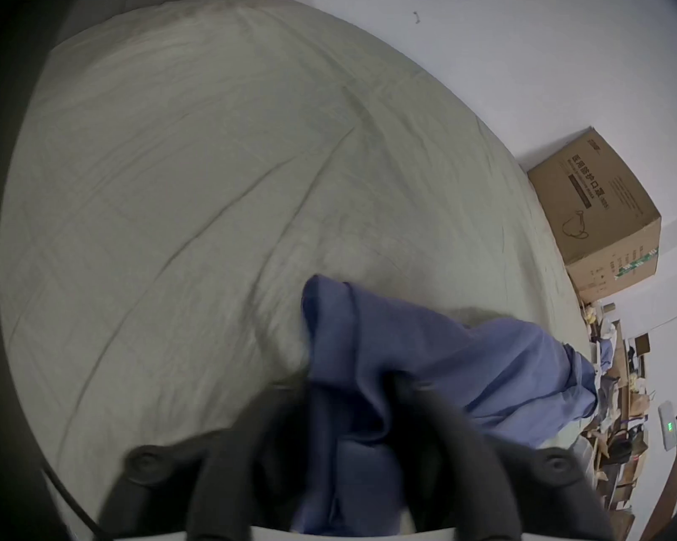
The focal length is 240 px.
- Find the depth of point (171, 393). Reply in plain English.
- Estimated at 7.2 centimetres.
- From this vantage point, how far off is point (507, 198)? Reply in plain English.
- Approximately 39.6 centimetres.
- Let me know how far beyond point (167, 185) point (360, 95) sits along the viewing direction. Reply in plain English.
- 14.2 centimetres.
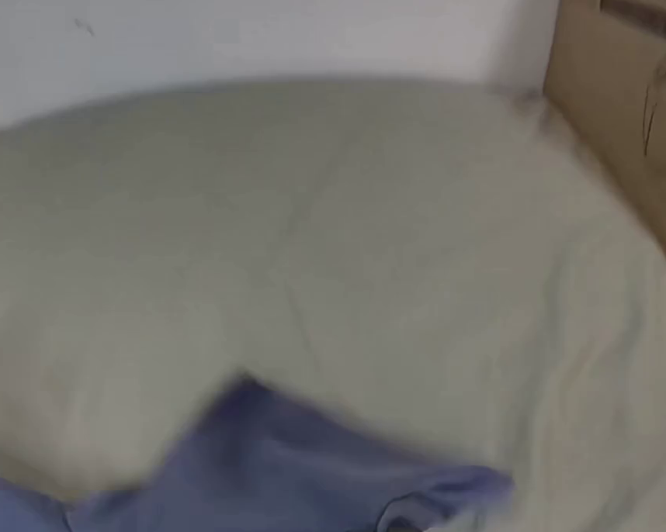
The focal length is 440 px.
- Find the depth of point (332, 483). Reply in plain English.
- Estimated at 19.7 centimetres.
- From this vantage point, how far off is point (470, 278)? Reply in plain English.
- Approximately 33.0 centimetres.
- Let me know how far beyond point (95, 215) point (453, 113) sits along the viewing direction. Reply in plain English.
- 18.3 centimetres.
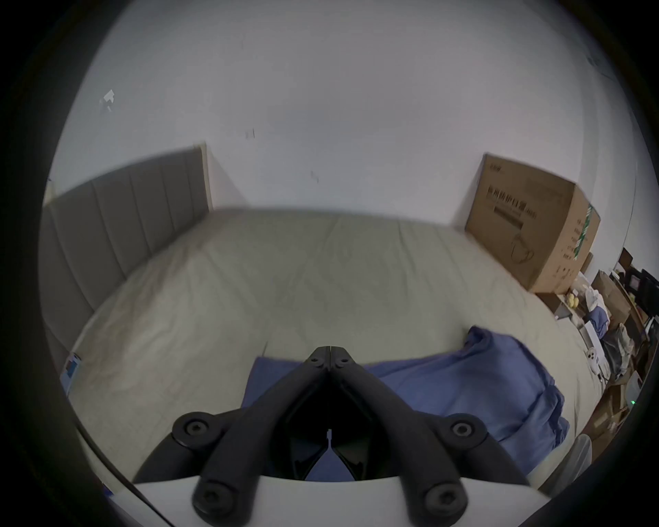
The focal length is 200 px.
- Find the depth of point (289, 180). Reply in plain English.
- Estimated at 89.6 centimetres.
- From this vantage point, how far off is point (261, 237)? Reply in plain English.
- Approximately 66.3 centimetres.
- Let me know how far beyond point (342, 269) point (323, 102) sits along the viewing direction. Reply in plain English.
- 14.5 centimetres.
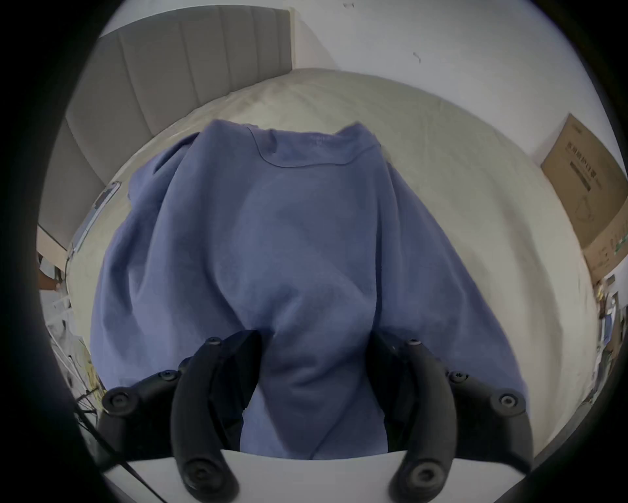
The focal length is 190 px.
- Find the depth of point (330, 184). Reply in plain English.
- Estimated at 18.6 centimetres.
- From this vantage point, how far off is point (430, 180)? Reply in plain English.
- Approximately 18.3 centimetres.
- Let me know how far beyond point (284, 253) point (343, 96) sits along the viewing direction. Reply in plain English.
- 17.9 centimetres.
